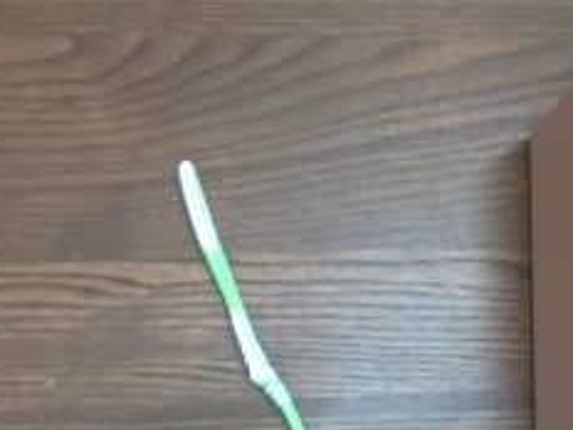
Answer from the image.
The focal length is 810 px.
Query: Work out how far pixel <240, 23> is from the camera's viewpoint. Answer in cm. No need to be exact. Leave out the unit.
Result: 44
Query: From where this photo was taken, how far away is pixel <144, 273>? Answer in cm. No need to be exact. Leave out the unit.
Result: 40
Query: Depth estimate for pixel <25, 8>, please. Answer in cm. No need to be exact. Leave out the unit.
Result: 44
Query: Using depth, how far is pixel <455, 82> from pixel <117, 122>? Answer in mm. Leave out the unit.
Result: 179
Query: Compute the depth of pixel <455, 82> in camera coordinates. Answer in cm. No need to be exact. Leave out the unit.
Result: 43
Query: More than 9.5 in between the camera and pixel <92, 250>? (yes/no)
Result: Yes
